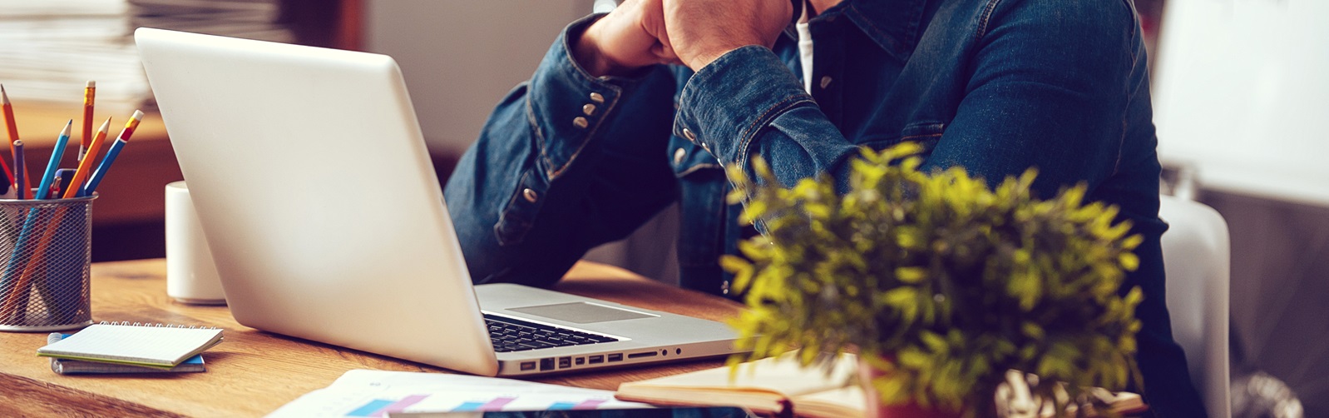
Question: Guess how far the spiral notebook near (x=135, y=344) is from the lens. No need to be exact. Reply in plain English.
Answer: It's about 4 ft away.

